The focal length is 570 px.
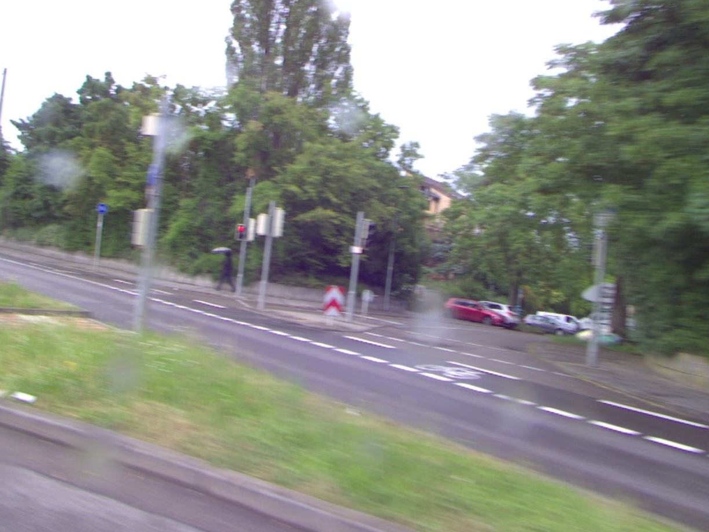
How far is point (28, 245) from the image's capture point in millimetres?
34869

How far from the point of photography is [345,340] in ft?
42.7

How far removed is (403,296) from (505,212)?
35.3 feet

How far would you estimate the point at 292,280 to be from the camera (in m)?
25.3

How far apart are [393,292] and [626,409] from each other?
20529mm

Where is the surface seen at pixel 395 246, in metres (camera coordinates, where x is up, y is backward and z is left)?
(0.91, -28.63, -2.00)

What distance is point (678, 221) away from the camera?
9.47 m

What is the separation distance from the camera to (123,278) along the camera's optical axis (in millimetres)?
23987

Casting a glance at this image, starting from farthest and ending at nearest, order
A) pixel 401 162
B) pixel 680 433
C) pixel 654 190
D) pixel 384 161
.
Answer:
pixel 384 161 → pixel 401 162 → pixel 654 190 → pixel 680 433

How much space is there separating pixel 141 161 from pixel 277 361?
20815 mm

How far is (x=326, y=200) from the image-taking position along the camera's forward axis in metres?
25.4

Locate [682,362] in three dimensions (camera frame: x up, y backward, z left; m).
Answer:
(-2.06, -12.95, -7.21)

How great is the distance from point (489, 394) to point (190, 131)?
67.2 ft

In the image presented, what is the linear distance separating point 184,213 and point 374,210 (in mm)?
8695

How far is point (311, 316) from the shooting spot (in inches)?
738

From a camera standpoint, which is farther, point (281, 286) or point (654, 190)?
point (281, 286)

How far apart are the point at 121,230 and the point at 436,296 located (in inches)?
889

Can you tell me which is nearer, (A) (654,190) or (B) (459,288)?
(A) (654,190)

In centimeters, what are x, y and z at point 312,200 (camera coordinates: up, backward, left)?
(267, -2399, 182)

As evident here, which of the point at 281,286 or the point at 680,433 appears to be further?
the point at 281,286

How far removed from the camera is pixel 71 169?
29130mm

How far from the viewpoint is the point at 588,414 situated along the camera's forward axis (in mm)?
8269

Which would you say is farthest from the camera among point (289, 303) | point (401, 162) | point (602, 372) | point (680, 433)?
point (401, 162)
